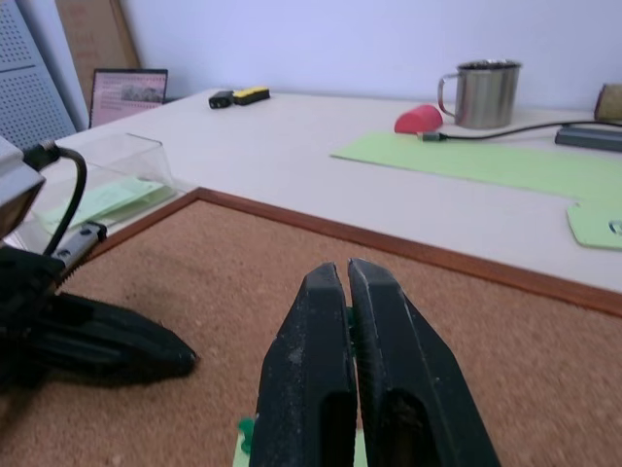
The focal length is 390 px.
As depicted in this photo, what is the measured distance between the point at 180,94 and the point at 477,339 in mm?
954

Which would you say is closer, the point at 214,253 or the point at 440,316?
the point at 440,316

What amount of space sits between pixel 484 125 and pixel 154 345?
0.462 meters

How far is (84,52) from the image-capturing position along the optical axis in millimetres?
1030

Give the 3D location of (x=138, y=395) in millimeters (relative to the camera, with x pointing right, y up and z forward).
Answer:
(-79, -76, 179)

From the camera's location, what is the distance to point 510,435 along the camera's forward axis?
14.6cm

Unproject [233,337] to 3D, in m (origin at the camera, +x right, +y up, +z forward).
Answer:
(-0.039, -0.054, 0.204)

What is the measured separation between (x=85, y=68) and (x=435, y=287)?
1203 mm

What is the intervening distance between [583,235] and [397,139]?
0.254 metres

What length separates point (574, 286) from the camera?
8.11 inches

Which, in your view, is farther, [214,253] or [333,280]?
[214,253]

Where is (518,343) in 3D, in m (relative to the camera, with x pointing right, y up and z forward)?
(0.101, -0.052, 0.181)

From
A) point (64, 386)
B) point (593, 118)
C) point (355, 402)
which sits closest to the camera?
point (355, 402)

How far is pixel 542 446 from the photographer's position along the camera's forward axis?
141 millimetres

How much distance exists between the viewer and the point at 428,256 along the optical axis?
24.4 cm

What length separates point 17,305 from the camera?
6.29 inches

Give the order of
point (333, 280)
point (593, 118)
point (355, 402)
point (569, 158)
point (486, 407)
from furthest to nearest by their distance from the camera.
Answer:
point (593, 118), point (569, 158), point (486, 407), point (333, 280), point (355, 402)

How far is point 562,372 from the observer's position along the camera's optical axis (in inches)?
6.54

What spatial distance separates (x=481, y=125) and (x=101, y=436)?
0.497 meters

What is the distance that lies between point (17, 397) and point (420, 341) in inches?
8.26

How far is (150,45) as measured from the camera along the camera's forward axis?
932 mm

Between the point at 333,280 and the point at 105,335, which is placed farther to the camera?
the point at 105,335

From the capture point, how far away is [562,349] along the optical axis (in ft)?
0.577
